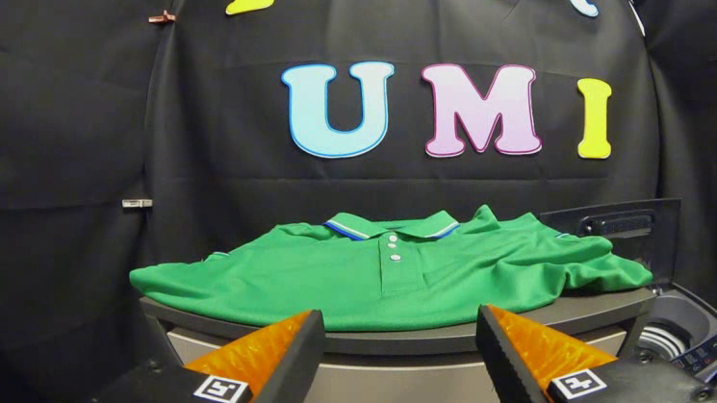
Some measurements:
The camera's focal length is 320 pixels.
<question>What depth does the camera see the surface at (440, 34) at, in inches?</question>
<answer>32.0</answer>
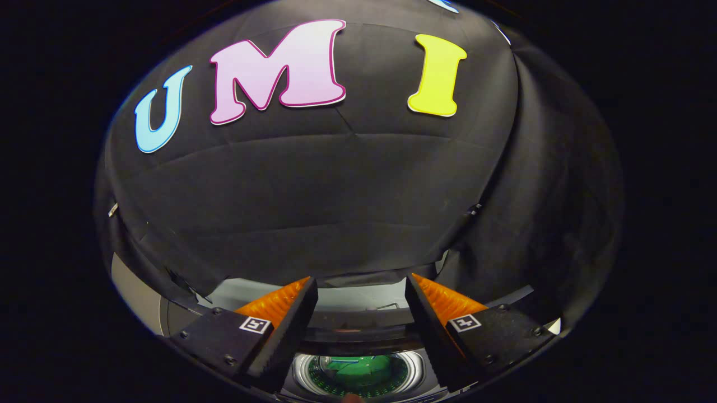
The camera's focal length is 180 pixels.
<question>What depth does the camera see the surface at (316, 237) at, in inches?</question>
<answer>26.2</answer>
